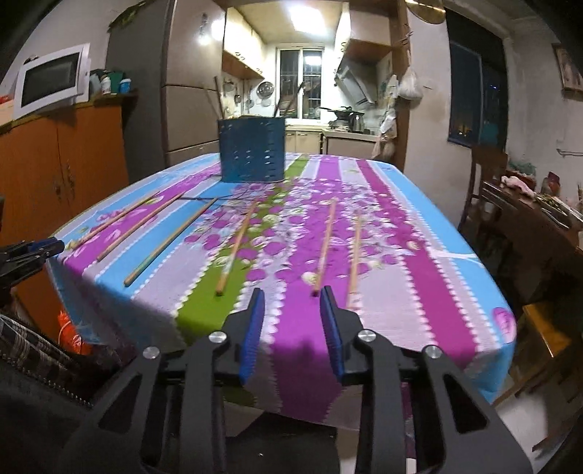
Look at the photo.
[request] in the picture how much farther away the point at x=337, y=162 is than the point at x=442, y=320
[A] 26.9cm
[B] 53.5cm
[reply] B
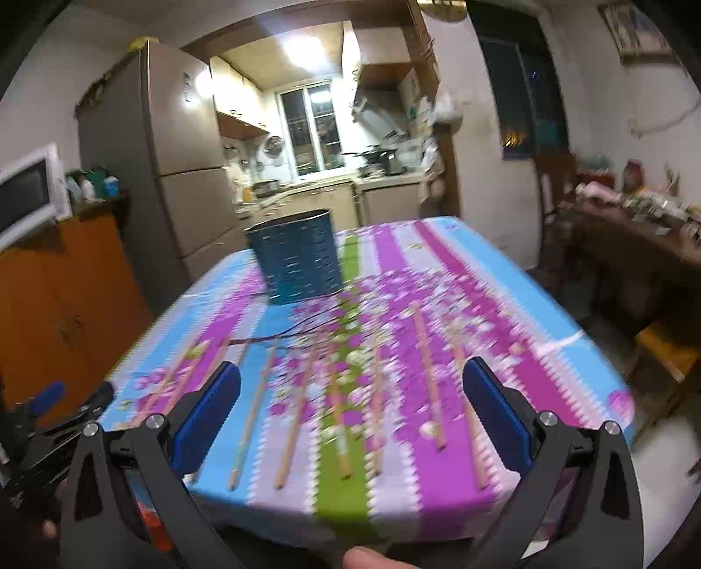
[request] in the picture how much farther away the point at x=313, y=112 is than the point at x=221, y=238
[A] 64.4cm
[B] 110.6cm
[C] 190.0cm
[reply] C
